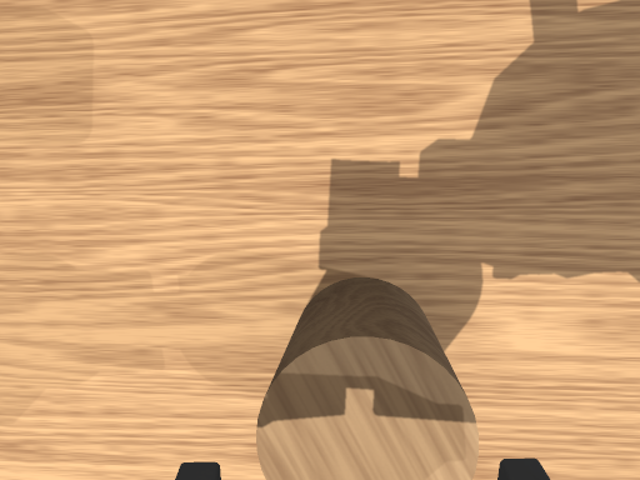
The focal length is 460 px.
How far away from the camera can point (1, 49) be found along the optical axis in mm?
197

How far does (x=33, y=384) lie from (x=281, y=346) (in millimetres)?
120

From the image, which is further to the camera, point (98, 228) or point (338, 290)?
point (98, 228)

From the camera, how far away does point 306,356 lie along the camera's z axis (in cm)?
12.1

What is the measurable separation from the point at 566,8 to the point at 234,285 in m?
0.173

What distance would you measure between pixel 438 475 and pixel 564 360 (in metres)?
0.101

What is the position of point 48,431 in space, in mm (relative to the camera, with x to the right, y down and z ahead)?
(-129, 91, 217)

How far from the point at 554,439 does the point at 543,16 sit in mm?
174

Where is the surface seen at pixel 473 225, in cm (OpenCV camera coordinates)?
(6.3, -0.6, 18.9)

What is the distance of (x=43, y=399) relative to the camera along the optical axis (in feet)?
0.706

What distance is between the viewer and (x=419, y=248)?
0.630 ft

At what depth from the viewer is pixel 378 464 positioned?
4.85 inches

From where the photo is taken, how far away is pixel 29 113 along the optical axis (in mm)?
199

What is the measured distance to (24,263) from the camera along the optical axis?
0.682 ft

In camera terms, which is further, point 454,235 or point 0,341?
point 0,341

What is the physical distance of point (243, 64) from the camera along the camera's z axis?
0.189 m
